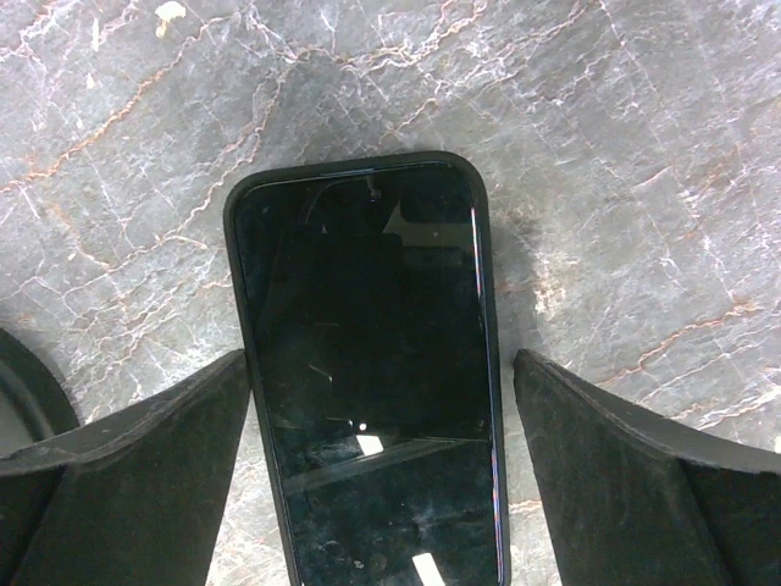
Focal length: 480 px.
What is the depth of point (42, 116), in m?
0.143
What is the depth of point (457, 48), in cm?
13.3
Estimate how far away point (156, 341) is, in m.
0.157
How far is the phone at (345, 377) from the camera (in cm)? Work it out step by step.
Physical size ≈ 7.5 cm
Opposite edges: (252, 384), (497, 366)
Size in the image = √((497 - 252)² + (384 - 366)²) = 246 px
Depth = focal length · physical size / size in the image = 480 · 7.5 / 246 = 14.6 cm
